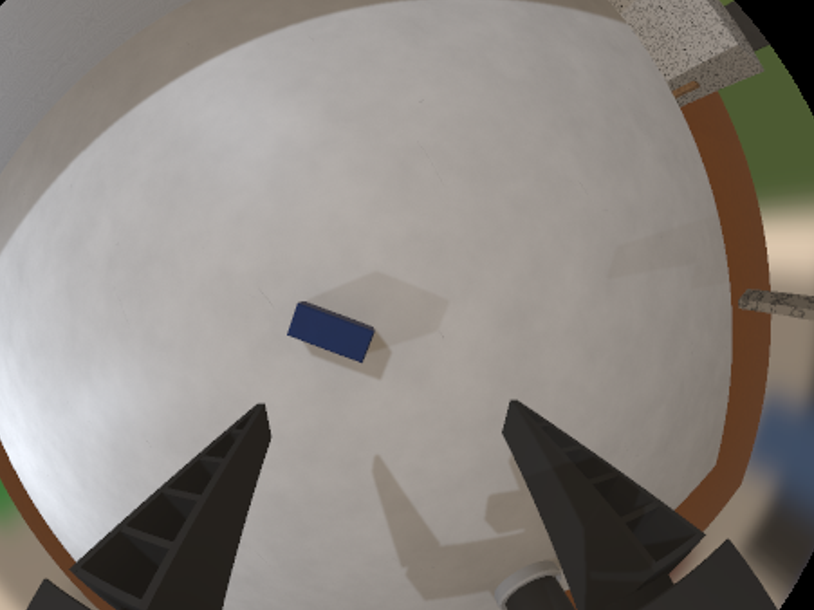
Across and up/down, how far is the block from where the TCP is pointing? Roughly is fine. Go 31 mm left and 13 mm up.
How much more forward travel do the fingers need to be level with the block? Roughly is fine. Approximately 75 mm.
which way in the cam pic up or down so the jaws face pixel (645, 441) Down, as the camera sees it.
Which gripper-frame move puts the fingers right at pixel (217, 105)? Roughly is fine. To get to pixel (217, 105): 131 mm left, 189 mm up and 134 mm forward.
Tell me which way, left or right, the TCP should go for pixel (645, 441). Right!
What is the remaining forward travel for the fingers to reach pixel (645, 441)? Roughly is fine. Approximately 79 mm.
